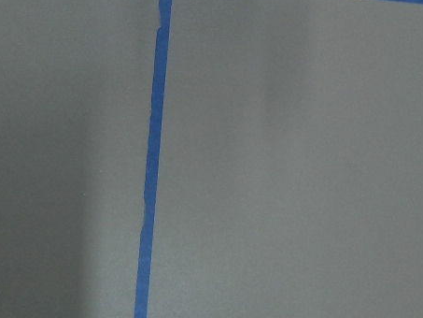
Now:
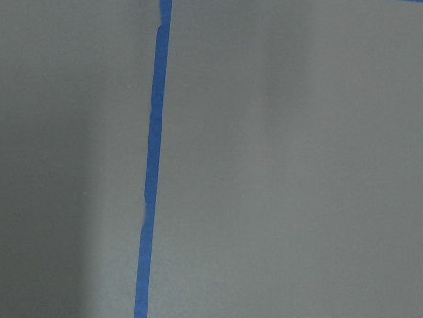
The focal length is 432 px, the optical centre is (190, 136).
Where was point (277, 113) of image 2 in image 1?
[277, 115]
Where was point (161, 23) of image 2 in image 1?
[160, 25]
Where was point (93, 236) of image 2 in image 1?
[93, 237]
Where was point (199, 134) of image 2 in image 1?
[198, 135]
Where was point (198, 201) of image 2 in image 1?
[198, 202]
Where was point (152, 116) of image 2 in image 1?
[152, 117]
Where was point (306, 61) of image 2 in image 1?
[306, 62]
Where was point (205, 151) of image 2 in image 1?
[205, 153]
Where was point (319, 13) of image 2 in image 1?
[319, 15]
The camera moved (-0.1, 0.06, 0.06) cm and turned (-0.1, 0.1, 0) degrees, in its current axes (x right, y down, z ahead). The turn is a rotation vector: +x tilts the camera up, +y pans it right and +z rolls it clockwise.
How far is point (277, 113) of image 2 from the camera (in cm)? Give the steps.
In image 1: (277, 115)
Lens distortion: small
Without the rotation = (277, 115) rotated by (0.1, -0.1, 0) degrees = (276, 114)
Disparity in x = 276 - 277 = -1 px, too small to triangulate
Estimated depth ≈ 34.8 cm
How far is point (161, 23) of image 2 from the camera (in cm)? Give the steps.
In image 1: (160, 25)
Lens distortion: small
Without the rotation = (160, 25) rotated by (0.1, -0.1, 0) degrees = (159, 24)
Disparity in x = 159 - 161 = -2 px, too small to triangulate
Estimated depth ≈ 33.9 cm
